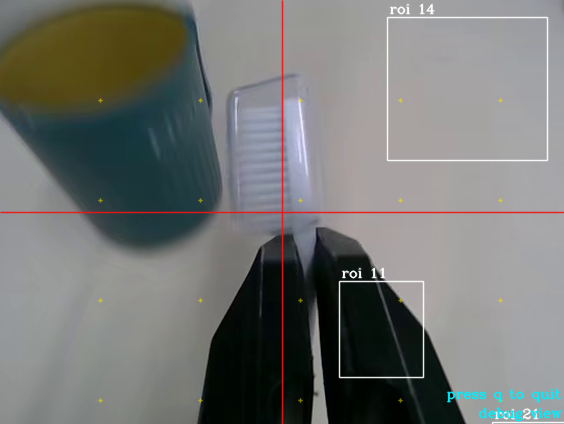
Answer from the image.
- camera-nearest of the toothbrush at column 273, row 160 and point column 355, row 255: point column 355, row 255
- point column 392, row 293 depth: 7 centimetres
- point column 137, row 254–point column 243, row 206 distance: 13 centimetres
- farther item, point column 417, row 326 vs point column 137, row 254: point column 137, row 254
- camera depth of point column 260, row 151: 10 centimetres
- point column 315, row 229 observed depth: 10 centimetres
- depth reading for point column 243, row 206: 10 centimetres
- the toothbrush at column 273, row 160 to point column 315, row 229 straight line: 2 centimetres
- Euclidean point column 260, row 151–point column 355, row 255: 4 centimetres
